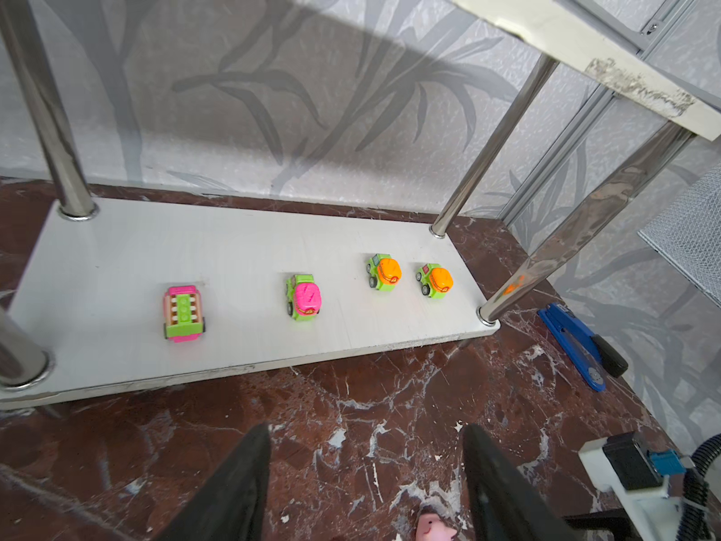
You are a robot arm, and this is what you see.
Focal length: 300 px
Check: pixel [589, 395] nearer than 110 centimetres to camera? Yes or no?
yes
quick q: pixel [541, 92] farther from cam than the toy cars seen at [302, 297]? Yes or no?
yes
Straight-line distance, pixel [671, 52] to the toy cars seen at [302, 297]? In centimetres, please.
75.5
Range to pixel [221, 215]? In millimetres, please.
373
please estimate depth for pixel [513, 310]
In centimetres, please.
56.4
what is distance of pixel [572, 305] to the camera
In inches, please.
26.9
